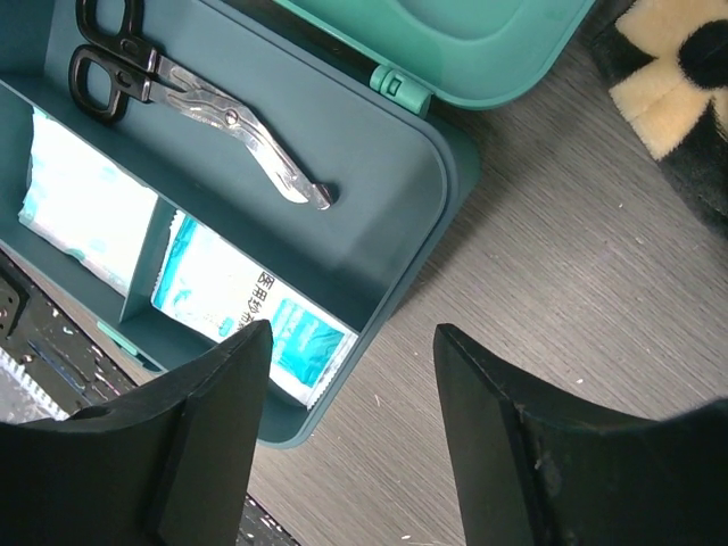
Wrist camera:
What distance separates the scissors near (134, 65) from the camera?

About 0.193 m.

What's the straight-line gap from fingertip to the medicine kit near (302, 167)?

About 0.074 m.

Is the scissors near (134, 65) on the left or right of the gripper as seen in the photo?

Left.

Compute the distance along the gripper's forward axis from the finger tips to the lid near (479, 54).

About 0.079 m.

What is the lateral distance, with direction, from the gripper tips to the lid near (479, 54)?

0.045 m to the right.

